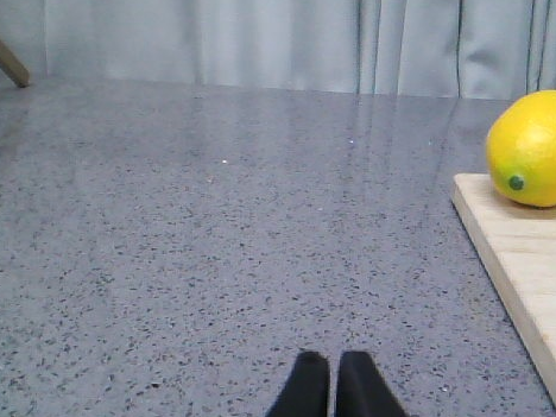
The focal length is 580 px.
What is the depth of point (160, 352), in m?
0.248
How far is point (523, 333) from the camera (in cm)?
26.1
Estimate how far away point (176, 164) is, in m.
0.457
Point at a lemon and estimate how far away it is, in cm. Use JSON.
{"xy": [547, 149], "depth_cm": 32.6}
